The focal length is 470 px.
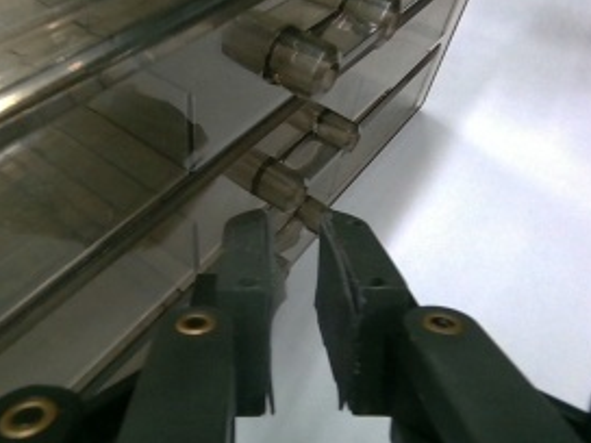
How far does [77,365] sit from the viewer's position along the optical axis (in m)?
0.074

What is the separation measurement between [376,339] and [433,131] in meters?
0.164

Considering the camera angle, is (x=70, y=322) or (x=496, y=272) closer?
(x=70, y=322)

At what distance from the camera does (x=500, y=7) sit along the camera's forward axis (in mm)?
305

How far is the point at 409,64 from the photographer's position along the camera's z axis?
0.179 metres

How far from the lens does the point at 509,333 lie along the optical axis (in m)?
0.162

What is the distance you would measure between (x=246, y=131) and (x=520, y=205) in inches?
6.02

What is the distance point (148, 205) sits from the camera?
0.272 feet

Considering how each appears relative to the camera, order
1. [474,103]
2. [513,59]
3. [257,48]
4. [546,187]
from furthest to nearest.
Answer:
[513,59]
[474,103]
[546,187]
[257,48]

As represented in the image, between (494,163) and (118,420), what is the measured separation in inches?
7.66

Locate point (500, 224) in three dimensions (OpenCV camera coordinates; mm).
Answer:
(79, 1, 191)

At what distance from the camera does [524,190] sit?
0.677 ft

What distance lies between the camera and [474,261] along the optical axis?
17.8 cm

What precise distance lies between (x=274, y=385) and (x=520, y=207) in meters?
0.126

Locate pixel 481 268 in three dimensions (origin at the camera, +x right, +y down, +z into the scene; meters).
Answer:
(0.066, 0.017, 0.177)

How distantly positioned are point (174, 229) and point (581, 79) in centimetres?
26.6

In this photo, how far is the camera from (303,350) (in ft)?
0.477

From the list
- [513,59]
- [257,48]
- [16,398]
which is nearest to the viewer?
[16,398]

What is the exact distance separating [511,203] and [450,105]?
2.39 inches

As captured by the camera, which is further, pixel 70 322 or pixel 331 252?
pixel 331 252

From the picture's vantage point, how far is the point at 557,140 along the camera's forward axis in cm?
23.1

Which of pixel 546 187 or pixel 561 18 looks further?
pixel 561 18

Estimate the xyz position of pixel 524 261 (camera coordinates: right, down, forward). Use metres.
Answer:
(0.084, 0.015, 0.182)
